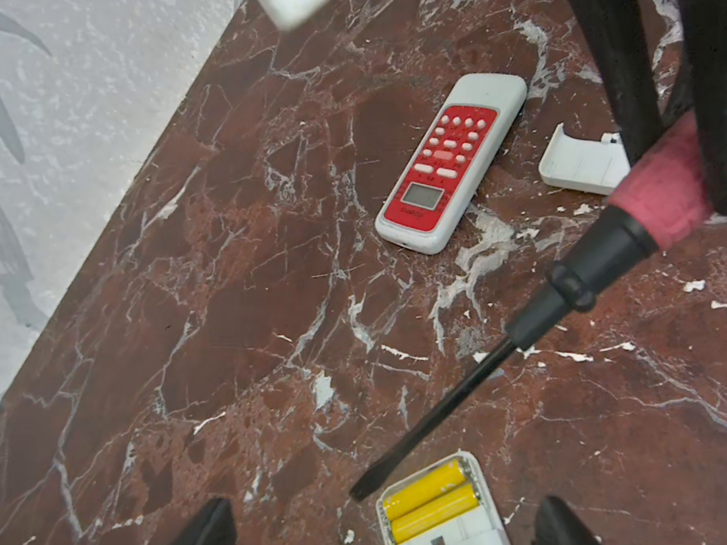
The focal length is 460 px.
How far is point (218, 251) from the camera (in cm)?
40.5
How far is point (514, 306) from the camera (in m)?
0.25
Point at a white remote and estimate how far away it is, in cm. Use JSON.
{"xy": [421, 212], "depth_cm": 29.5}
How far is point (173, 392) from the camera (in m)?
0.34
